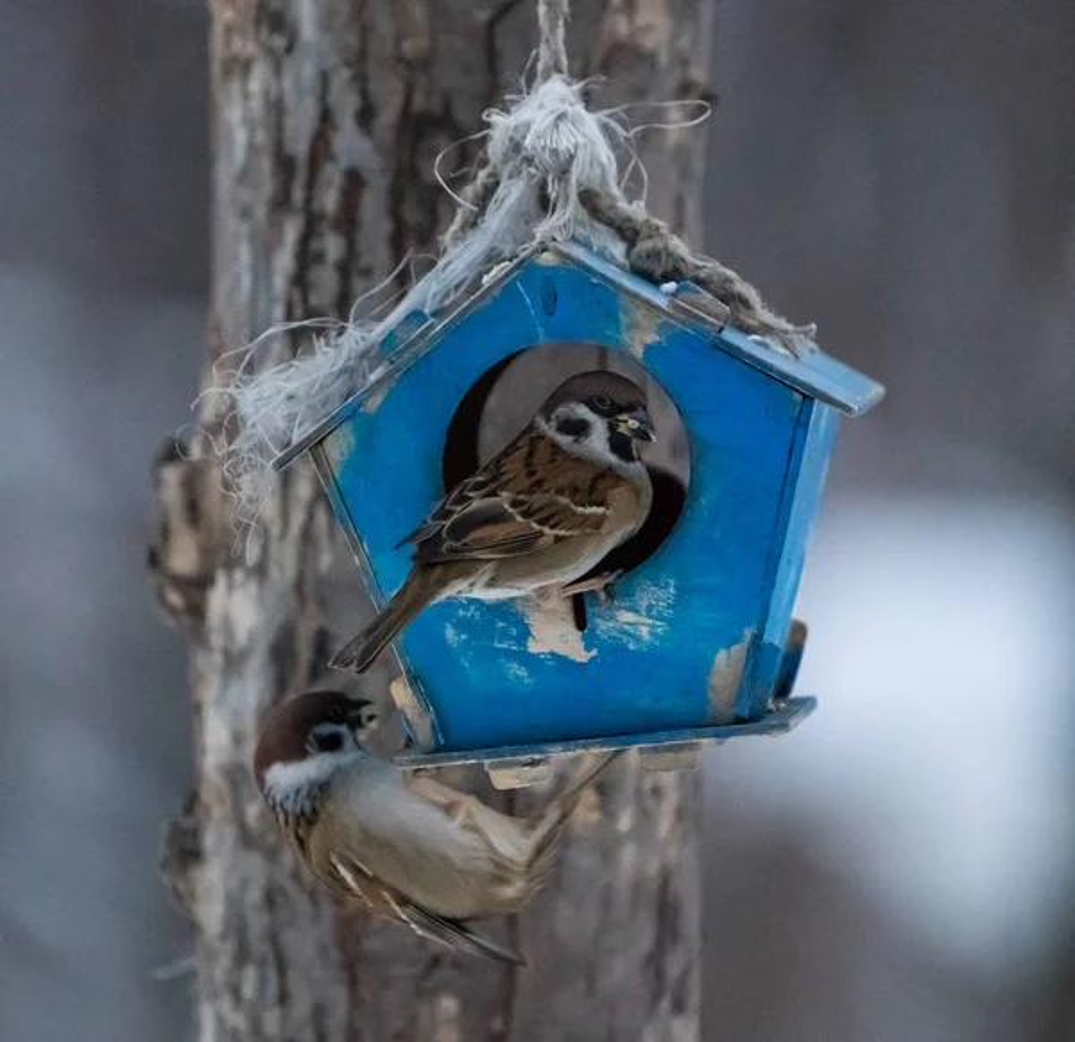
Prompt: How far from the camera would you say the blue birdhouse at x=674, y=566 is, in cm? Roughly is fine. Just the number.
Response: 62

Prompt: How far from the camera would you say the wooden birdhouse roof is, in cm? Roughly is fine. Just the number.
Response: 58

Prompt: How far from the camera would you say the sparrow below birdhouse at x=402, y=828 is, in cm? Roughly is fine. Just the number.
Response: 74

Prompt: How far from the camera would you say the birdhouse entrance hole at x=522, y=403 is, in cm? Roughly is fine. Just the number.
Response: 77

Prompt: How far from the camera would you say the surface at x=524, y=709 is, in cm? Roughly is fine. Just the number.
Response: 65

